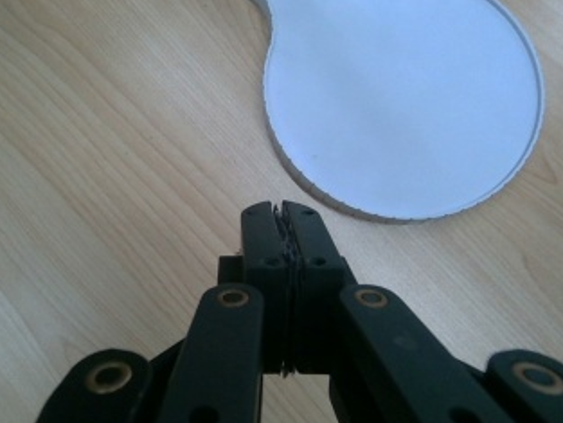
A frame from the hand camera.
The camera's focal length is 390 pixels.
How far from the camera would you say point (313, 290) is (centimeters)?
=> 8.2 cm.
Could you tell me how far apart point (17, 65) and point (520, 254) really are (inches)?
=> 13.7 in.
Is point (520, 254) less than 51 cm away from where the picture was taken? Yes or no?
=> Yes.
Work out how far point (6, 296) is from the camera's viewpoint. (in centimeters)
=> 22.5 cm.
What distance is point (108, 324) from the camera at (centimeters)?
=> 22.5 cm.
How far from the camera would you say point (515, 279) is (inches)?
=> 9.5 in.
